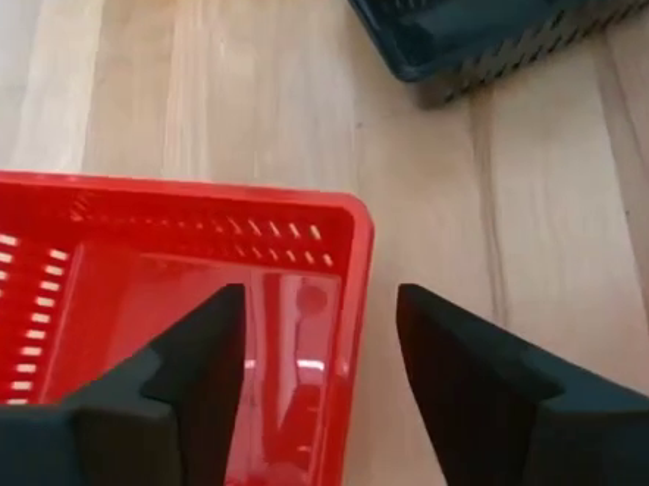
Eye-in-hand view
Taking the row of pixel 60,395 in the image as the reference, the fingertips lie above it.
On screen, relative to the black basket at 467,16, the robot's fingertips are lower.
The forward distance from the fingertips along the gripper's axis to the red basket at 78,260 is 0.108 metres.
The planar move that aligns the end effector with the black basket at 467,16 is 0.073 metres right and 0.071 metres up.
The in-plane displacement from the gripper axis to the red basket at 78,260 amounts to 0.104 metres left and 0.036 metres down.
